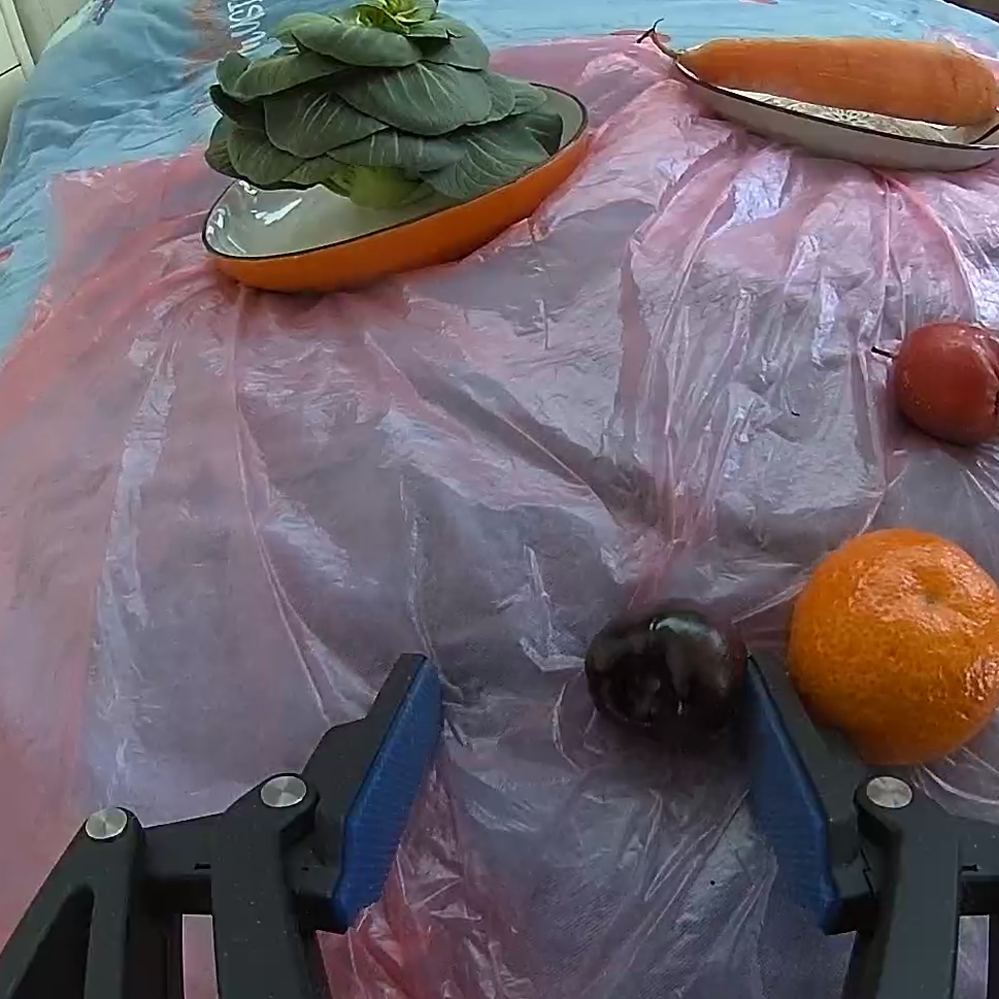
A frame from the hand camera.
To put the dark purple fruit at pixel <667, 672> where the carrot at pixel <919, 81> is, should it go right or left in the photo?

right

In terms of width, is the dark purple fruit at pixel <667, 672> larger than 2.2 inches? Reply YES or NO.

NO

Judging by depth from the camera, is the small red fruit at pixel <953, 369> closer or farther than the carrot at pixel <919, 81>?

closer

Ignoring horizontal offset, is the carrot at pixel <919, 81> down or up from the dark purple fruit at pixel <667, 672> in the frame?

up

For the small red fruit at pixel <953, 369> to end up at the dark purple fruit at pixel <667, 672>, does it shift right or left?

left

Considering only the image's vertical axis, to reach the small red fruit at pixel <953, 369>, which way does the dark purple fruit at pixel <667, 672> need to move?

up

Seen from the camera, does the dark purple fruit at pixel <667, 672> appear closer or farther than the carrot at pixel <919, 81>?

closer

